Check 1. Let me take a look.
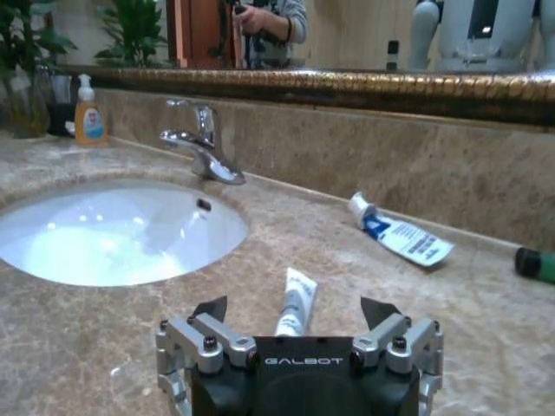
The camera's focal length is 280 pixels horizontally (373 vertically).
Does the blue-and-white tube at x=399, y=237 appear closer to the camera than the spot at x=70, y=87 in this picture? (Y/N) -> Y
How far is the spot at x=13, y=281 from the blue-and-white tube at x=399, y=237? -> 0.451 m
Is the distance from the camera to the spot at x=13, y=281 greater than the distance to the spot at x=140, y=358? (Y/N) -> Y
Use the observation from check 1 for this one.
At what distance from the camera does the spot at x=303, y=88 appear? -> 0.550 m
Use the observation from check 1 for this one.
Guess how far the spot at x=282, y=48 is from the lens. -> 1.357 m
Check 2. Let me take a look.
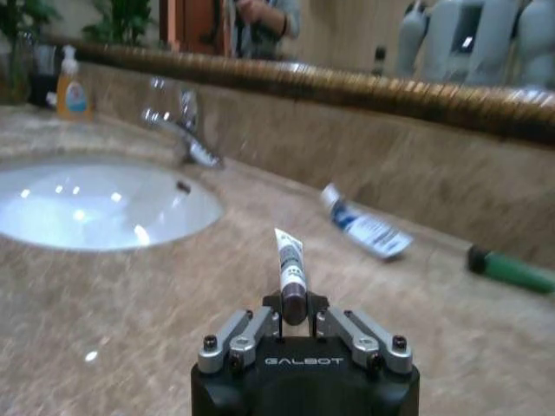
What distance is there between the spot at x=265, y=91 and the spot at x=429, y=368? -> 0.501 m
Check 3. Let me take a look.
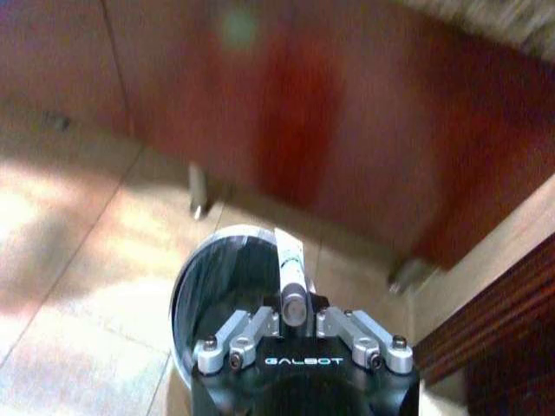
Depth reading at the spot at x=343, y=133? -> 0.494 m
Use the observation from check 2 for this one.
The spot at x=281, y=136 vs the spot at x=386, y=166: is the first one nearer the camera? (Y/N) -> N
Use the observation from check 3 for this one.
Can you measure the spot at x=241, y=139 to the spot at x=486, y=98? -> 0.404 m
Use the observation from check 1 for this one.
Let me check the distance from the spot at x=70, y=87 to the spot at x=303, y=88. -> 0.896 m
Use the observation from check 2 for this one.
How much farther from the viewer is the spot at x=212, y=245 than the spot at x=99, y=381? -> 0.166 m
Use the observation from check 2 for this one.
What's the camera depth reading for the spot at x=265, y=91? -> 0.605 m
